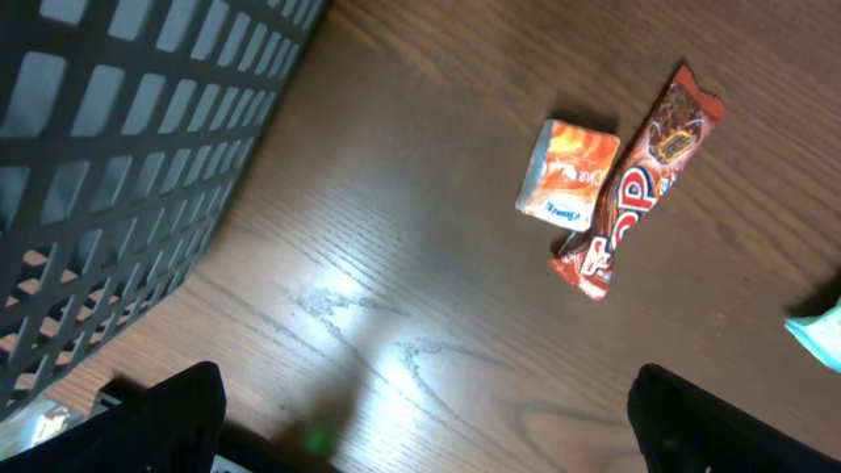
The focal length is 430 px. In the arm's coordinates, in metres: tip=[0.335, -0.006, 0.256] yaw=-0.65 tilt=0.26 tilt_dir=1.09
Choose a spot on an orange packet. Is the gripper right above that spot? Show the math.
Orange packet: at (573, 153)
Going straight down, the gripper lands at: (437, 212)
Gap right in the image ≈ 0.098 m
Gap up in the image ≈ 0.051 m
Image right, in the arm's axes = (cos(yaw), sin(yaw)) = (cos(-0.65), sin(-0.65)) = (0.796, -0.605)
Image up, in the arm's axes = (-sin(yaw), cos(yaw)) = (0.605, 0.796)
Move = gap right · image right + gap up · image up = 0.098 · (0.796, -0.605) + 0.051 · (0.605, 0.796) = (0.109, -0.019) m
New position = tip + move = (0.335, -0.006) + (0.109, -0.019) = (0.444, -0.025) m
Distance to move = √(0.109² + (-0.019)²) = 0.111 m
Lined up (within 0.02 m)? 0.111 ≥ 0.02, so no
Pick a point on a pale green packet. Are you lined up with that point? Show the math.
Pale green packet: at (816, 330)
Going straight down, the gripper lands at: (437, 212)
Gap right in the image ≈ 0.311 m
Gap up in the image ≈ -0.088 m
Image right, in the arm's axes = (cos(yaw), sin(yaw)) = (cos(-0.65), sin(-0.65)) = (0.796, -0.605)
Image up, in the arm's axes = (-sin(yaw), cos(yaw)) = (0.605, 0.796)
Move = gap right · image right + gap up · image up = 0.311 · (0.796, -0.605) + (-0.088) · (0.605, 0.796) = (0.194, -0.258) m
New position = tip + move = (0.335, -0.006) + (0.194, -0.258) = (0.529, -0.264) m
Distance to move = √(0.194² + (-0.258)²) = 0.323 m
Lined up (within 0.02 m)? 0.323 ≥ 0.02, so no
